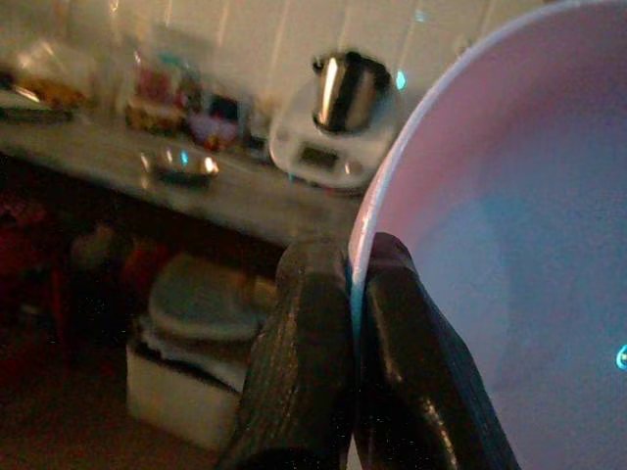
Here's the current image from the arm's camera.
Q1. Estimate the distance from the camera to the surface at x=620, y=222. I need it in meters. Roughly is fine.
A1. 0.12

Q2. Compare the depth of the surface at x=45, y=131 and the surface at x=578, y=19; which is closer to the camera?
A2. surface at x=578, y=19

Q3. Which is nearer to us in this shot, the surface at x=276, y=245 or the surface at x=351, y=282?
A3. surface at x=351, y=282

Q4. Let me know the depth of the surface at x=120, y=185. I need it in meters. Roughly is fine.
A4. 0.57

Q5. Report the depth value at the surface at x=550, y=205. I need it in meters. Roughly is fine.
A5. 0.12

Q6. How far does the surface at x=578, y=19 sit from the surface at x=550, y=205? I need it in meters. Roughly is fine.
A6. 0.06

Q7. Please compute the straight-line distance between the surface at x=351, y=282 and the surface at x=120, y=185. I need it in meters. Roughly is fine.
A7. 0.58

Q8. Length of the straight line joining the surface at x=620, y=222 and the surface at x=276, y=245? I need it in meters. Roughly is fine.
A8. 0.44

